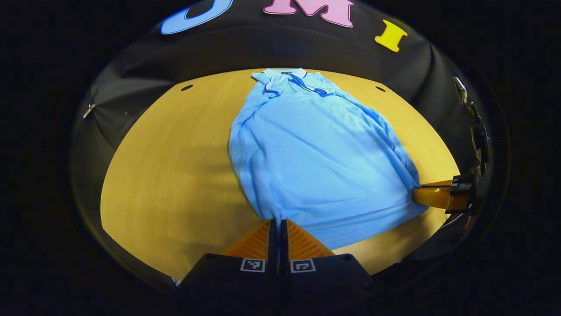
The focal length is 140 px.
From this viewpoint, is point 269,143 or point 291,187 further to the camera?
point 269,143

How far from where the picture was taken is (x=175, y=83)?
0.415 metres

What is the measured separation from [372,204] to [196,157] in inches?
10.78

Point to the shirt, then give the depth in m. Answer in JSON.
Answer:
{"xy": [316, 158], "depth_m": 0.198}

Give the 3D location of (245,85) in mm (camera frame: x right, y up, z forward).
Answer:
(-102, 256, 354)

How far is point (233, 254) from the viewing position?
7.5 cm

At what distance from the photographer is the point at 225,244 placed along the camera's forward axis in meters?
0.126

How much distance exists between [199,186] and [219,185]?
31 mm

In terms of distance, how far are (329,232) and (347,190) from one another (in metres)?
0.068

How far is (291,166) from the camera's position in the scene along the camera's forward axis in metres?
0.188

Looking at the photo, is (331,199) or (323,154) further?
(323,154)

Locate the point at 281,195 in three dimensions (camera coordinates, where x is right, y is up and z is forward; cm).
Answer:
(0.2, -4.6, 16.1)

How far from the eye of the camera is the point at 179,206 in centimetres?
14.8

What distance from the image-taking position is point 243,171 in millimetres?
181

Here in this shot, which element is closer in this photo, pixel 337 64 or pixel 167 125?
pixel 167 125

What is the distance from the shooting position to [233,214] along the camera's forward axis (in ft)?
0.491

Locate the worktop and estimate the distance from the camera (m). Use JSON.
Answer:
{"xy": [175, 167], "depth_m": 0.184}

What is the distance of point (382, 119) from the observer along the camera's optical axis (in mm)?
251

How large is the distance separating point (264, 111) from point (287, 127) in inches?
2.64
